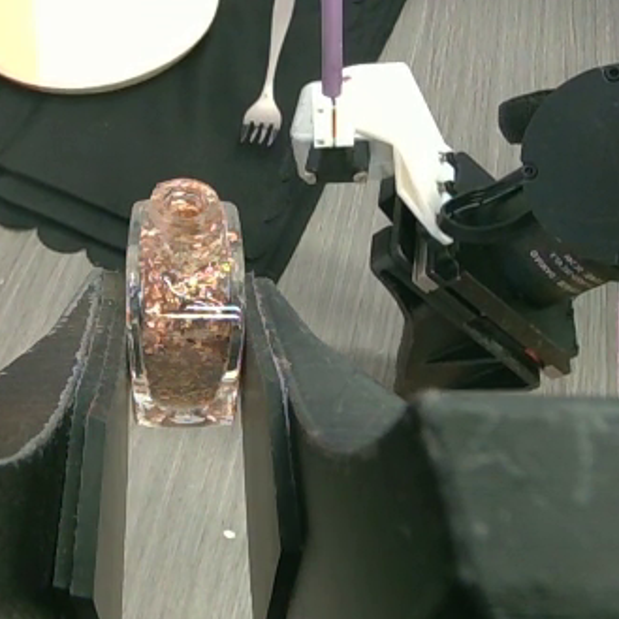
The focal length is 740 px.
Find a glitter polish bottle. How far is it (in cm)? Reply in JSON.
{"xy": [187, 239], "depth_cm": 12.1}
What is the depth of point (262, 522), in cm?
9.8
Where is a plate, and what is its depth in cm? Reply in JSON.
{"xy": [85, 4], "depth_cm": 59.9}
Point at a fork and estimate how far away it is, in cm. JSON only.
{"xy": [262, 121], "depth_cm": 52.2}
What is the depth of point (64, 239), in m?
0.48
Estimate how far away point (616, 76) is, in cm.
19.6
